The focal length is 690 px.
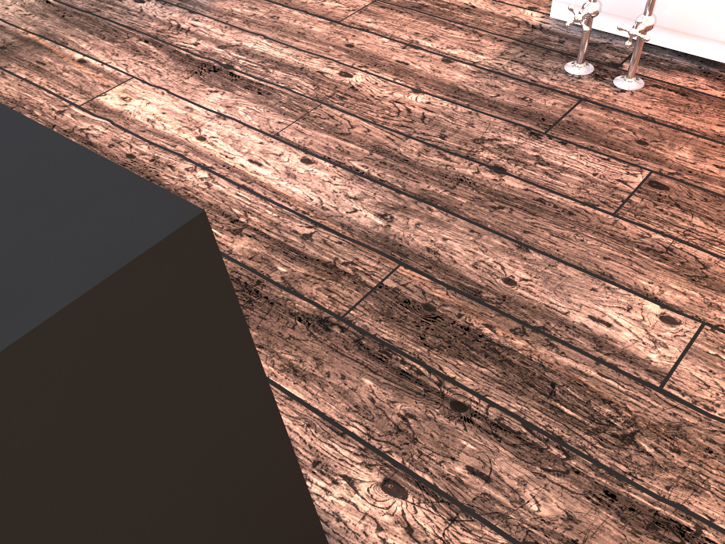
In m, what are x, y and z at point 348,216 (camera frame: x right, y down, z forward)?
(-0.03, -0.13, 1.68)

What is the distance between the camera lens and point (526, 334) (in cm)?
139

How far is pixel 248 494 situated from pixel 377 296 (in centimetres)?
79

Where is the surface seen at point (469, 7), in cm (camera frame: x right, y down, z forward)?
(37, -92, 243)

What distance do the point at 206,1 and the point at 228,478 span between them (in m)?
2.30

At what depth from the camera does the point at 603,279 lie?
148 centimetres

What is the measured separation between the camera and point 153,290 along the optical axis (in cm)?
46

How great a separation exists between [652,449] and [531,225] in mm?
602

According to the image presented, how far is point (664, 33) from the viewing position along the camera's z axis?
2.07 meters

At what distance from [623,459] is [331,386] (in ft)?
1.80

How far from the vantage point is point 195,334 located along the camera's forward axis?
52 cm

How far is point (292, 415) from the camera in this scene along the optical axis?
1302 mm

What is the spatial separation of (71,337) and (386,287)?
3.63 ft

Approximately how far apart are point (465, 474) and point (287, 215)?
31.2 inches

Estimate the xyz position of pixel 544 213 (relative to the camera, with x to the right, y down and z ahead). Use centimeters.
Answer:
(43, -14, 164)

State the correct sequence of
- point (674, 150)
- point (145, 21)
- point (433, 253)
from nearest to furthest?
1. point (433, 253)
2. point (674, 150)
3. point (145, 21)

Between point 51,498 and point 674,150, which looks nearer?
point 51,498

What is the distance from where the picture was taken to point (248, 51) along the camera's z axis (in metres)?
2.30

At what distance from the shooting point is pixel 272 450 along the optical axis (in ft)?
2.40

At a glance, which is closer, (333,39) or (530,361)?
(530,361)

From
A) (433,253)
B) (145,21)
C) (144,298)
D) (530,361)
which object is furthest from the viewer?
(145,21)

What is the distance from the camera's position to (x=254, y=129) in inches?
77.8

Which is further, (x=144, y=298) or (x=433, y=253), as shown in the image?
(x=433, y=253)
